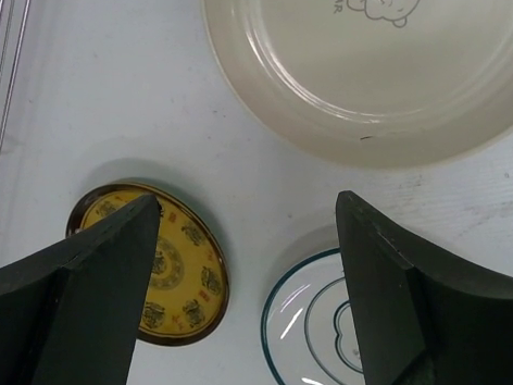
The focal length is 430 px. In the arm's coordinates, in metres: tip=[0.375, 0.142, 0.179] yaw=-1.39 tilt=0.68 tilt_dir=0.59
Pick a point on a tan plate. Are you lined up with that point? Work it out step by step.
Tan plate: at (186, 305)
Going straight down, the gripper lands at: (315, 127)
Gap right in the image ~ -0.111 m
Gap up in the image ~ -0.163 m
Image right, in the arm's axes = (cos(yaw), sin(yaw)) = (cos(-1.39), sin(-1.39)) = (0.180, -0.984)
Image up, in the arm's axes = (-sin(yaw), cos(yaw)) = (0.984, 0.180)
Move = gap right * image right + gap up * image up = -0.111 * (0.180, -0.984) + (-0.163) * (0.984, 0.180) = (-0.180, 0.080) m
New position = tip + move = (0.375, 0.142) + (-0.180, 0.080) = (0.195, 0.222) m
Distance to move = sqrt((-0.180)**2 + 0.080**2) = 0.197 m
Lined up (within 0.02 m)? 0.197 >= 0.02, so no
